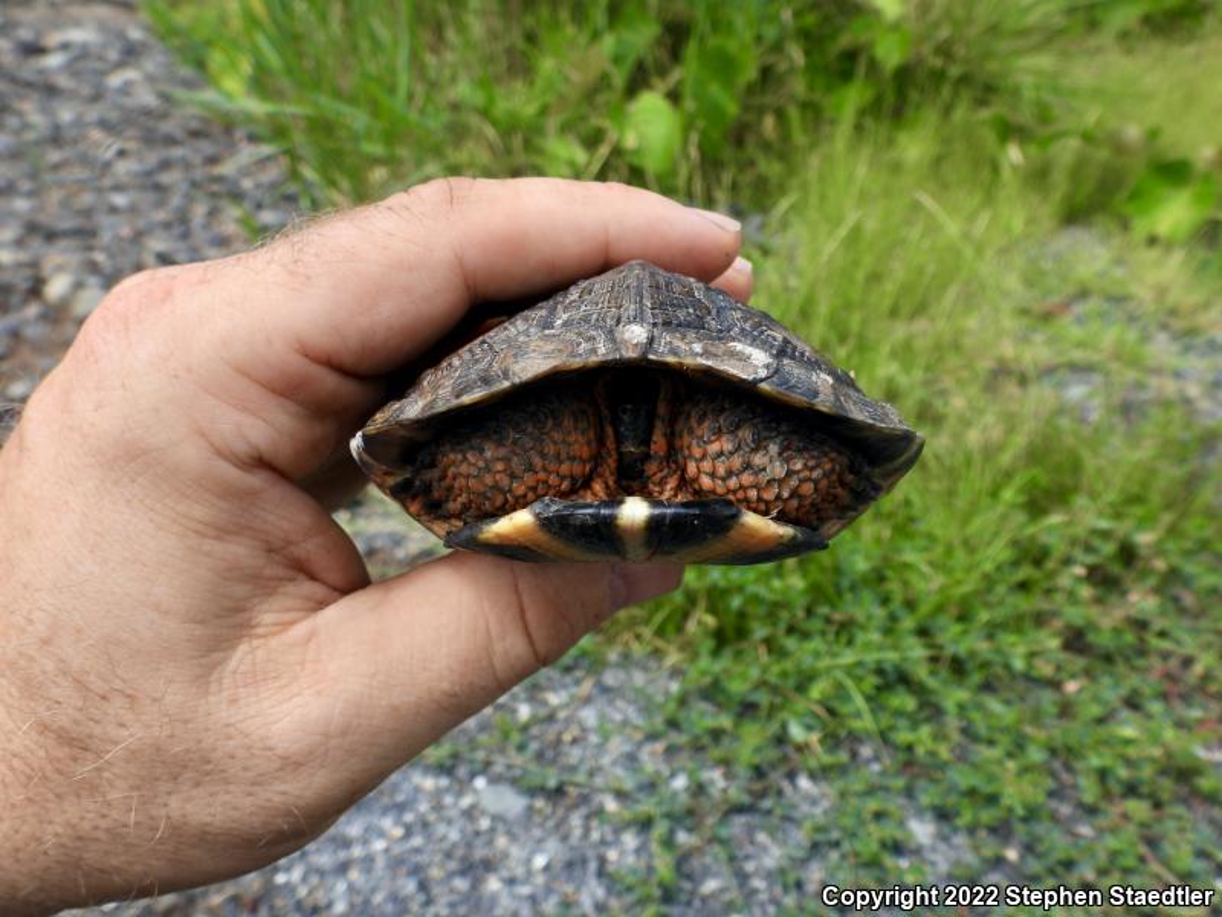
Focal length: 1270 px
At what distance from the camera does the turtle shell appear? Answer in millimeters. Digits only. 242
Which is closer to where the photo was taken from, pixel x=964, y=592 or pixel x=188, y=618? pixel x=188, y=618
Measure the turtle shell near x=642, y=395 to pixel x=735, y=424, straight line. Answer in millimeters. Digits only. 21
So how far away from us is pixel x=217, y=422 in this picture? Answer in millimeters. Digits only. 238
What's the distance between pixel x=964, y=592 and pixel x=188, y=618? Answer in millimeters. Digits only. 215
